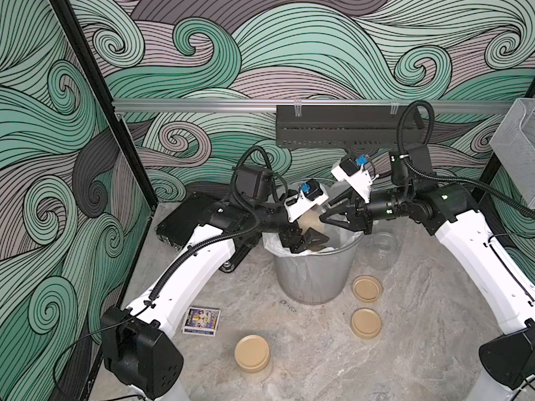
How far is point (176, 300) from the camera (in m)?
0.470
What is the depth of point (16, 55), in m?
0.673
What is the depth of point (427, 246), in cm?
110.9
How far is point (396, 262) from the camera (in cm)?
107.0
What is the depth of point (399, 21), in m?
0.821
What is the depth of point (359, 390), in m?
0.823
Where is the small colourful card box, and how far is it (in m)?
(199, 320), 0.919 m
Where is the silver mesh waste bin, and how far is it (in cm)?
(314, 278), 85.9 cm
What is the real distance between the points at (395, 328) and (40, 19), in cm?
112.9
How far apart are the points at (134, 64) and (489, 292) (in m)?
0.986
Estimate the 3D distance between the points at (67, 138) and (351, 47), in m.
0.744
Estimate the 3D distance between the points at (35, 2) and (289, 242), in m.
0.754
